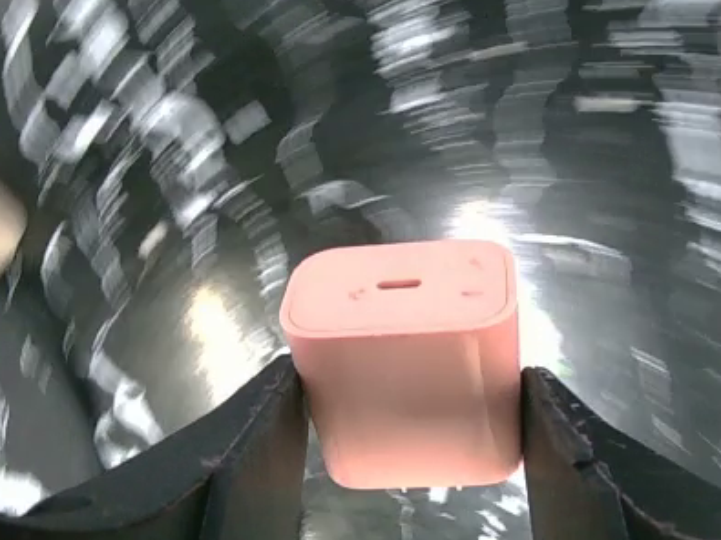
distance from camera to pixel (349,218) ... 28.4cm
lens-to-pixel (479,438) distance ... 12.8cm
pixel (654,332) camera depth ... 28.5cm
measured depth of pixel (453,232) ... 28.3cm
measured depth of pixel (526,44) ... 27.4cm
